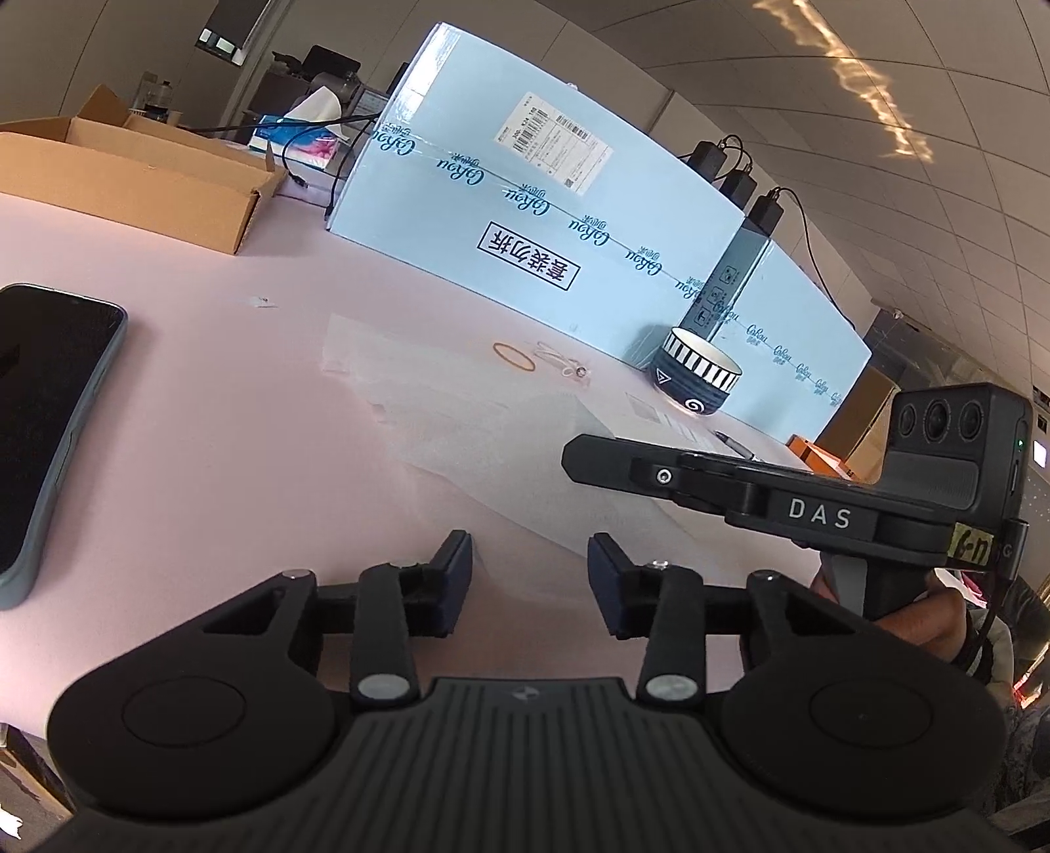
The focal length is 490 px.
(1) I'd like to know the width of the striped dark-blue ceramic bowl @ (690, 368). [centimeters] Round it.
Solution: About 11 centimeters, judging by the image.
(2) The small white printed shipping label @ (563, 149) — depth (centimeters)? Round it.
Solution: About 51 centimeters.
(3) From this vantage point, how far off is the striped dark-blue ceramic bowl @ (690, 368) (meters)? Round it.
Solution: That's 0.59 meters.
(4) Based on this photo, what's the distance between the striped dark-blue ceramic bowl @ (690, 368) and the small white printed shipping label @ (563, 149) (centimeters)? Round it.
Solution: Looks like 31 centimeters.
